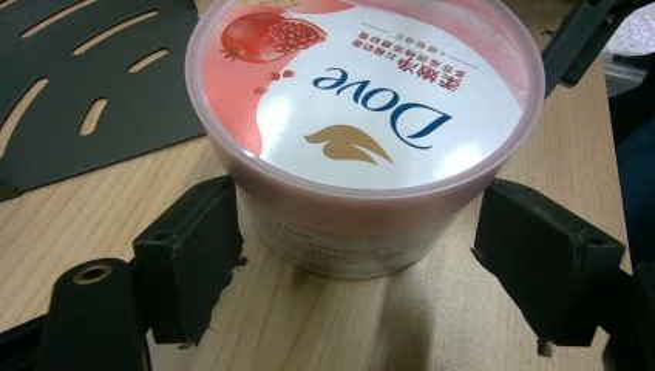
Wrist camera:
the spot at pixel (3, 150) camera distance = 16.0 centimeters
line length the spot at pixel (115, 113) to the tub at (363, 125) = 15.5 centimeters
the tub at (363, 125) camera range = 7.1 centimeters
